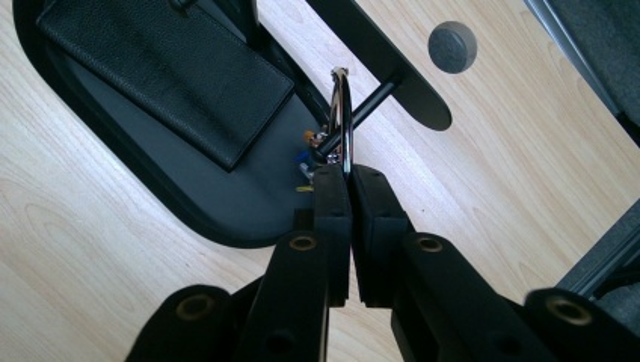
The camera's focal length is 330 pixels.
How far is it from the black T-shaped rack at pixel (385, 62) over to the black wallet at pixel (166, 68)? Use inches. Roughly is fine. Approximately 9 in
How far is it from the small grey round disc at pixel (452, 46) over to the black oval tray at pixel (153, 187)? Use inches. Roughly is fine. Approximately 12 in
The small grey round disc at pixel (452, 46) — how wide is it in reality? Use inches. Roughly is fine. Approximately 2 in
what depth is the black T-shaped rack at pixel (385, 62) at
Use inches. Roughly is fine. Approximately 5 in
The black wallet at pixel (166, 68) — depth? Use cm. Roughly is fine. Approximately 28 cm
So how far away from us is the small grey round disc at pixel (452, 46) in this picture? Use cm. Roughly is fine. Approximately 31 cm
